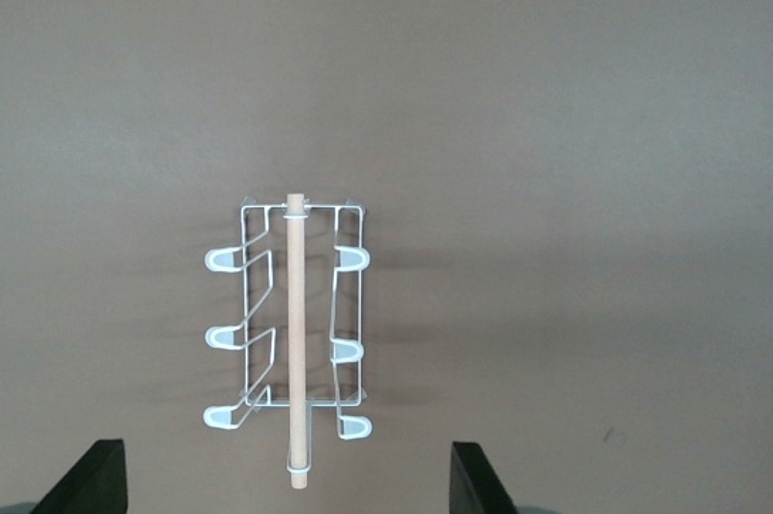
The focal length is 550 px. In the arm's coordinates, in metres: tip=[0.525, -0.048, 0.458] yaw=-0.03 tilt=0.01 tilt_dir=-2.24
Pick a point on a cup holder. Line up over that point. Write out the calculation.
Cup holder: pixel (348, 350)
Going straight down, the gripper lands at: (315, 284)
Offset right in the image ~ 0.030 m
Offset up in the image ~ -0.037 m
Image right, in the arm's axes = (cos(yaw), sin(yaw)) = (cos(-0.03), sin(-0.03)) = (1.000, -0.030)
Image up, in the arm's axes = (-sin(yaw), cos(yaw)) = (0.030, 1.000)
Move = offset right * image right + offset up * image up = 0.030 * (1.000, -0.030) + (-0.037) * (0.030, 1.000) = (0.029, -0.038) m
New position = tip + move = (0.525, -0.048) + (0.029, -0.038) = (0.554, -0.086) m
Distance to move = sqrt(0.029**2 + (-0.038)**2) = 0.048 m
Lined up to begin with (within 0.02 m)? 0.048 >= 0.02, so no
